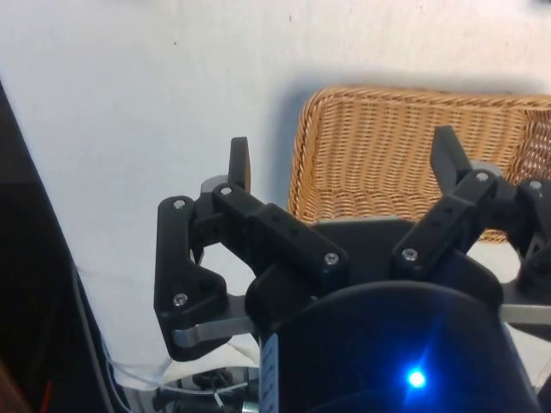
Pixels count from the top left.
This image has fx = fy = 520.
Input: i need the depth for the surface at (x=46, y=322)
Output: The surface at (x=46, y=322) lies at roughly 123.4 cm from the camera.
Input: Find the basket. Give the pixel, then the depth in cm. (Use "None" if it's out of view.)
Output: (x=388, y=142), 59.2 cm
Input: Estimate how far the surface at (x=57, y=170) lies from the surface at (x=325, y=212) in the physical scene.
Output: The distance separating the surface at (x=325, y=212) and the surface at (x=57, y=170) is roughly 31.7 cm.
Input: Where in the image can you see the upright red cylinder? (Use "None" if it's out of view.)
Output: None
